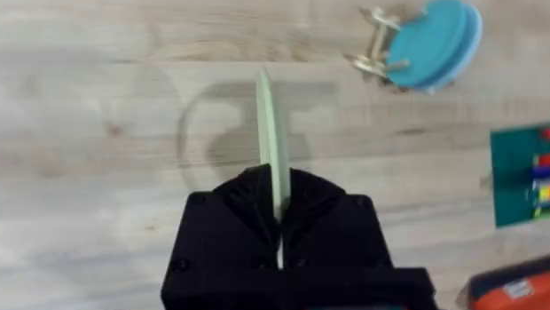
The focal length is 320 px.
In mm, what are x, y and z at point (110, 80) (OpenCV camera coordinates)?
(-201, -91, 395)

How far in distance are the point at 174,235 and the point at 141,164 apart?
4.02 inches

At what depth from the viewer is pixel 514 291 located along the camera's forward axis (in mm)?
487

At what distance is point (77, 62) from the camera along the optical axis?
1.267 feet

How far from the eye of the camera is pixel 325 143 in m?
0.455

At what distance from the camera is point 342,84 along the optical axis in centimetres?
45.2

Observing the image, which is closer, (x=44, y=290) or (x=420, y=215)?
(x=44, y=290)

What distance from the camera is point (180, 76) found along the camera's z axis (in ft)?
1.346

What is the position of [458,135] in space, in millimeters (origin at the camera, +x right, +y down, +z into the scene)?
(280, -30, 495)

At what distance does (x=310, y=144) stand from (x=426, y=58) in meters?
0.178

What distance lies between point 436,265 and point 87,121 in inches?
21.18

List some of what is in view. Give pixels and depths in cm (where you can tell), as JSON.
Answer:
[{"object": "pale cream-yellow plate", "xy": [272, 143]}, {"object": "desk", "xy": [96, 175], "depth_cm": 40.3}, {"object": "teal plates", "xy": [432, 41], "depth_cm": 38.1}]

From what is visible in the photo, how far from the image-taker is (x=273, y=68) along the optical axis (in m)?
0.432

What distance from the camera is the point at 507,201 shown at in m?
0.520

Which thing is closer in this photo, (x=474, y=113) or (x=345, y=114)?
(x=345, y=114)

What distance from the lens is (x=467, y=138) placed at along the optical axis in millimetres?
498

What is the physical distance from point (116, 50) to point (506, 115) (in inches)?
22.51

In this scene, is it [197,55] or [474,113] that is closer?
[197,55]
